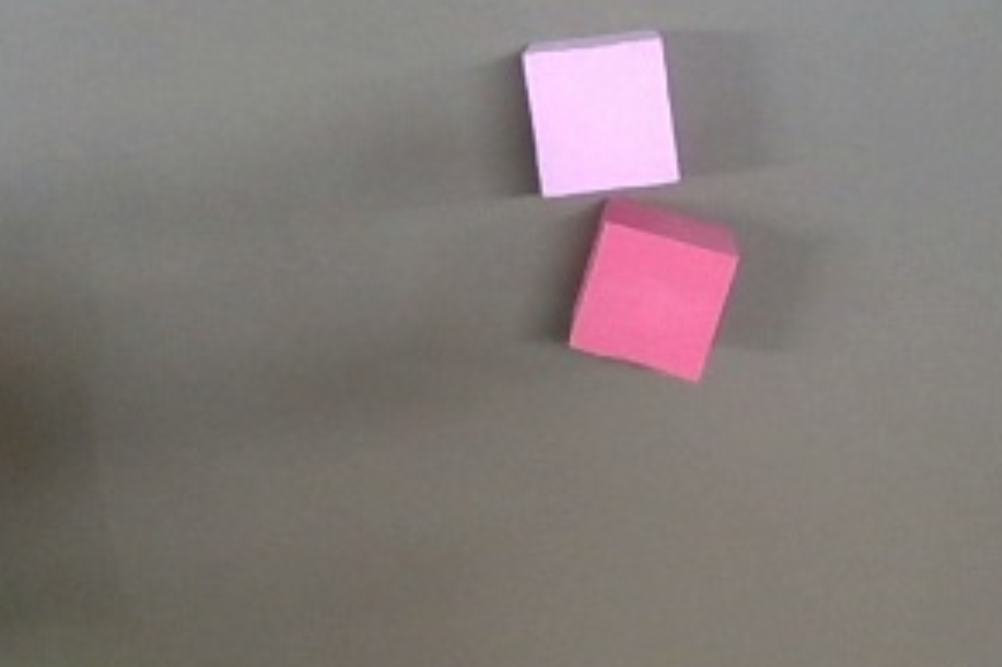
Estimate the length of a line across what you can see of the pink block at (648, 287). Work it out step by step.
True span: about 6.0 cm
Endpoints: (589, 271), (723, 308)
Apparent span = sqrt((723 - 589)^2 + (308 - 271)^2) = 139 px
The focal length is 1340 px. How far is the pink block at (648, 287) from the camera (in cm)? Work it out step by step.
Distance = focal length * true span / apparent span = 1340 * 6.0 / 139 = 57.8 cm
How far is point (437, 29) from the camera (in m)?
0.616
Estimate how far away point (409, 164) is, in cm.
63.1
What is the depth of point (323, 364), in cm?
65.5
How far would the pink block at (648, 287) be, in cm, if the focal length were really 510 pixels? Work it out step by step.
Distance = focal length * true span / apparent span = 510 * 6.0 / 139 = 22.0 cm
